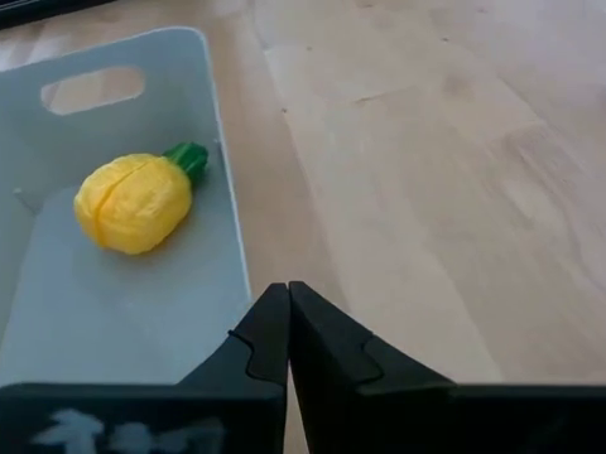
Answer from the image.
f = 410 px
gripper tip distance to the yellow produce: 0.113 metres
